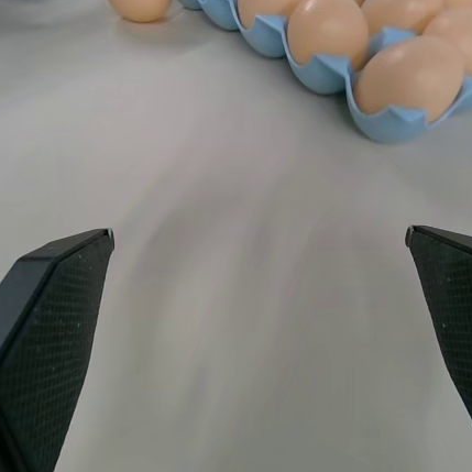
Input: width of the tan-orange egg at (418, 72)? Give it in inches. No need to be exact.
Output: 1 inch
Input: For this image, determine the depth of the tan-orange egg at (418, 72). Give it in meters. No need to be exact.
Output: 0.18 meters
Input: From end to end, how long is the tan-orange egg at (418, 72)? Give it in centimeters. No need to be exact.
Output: 4 centimeters
